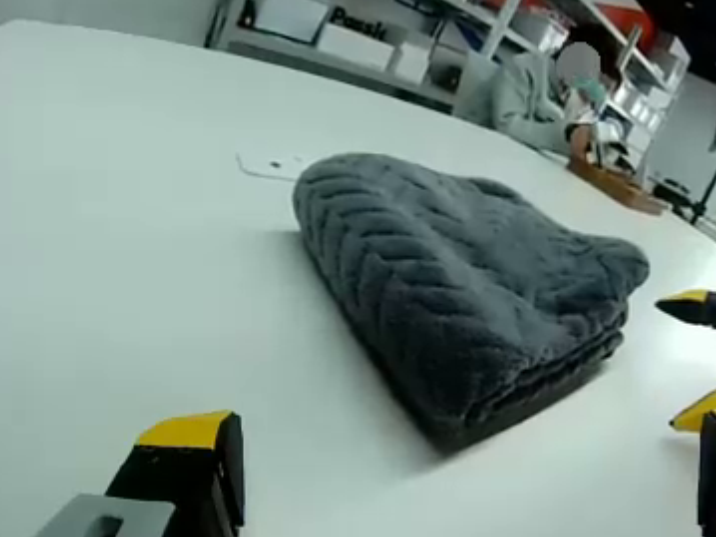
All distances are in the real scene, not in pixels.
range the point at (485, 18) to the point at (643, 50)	338.6 centimeters.
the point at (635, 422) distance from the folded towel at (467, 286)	14.7 centimeters.
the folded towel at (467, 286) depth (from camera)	18.8 centimeters.
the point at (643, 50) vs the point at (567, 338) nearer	The point at (567, 338).
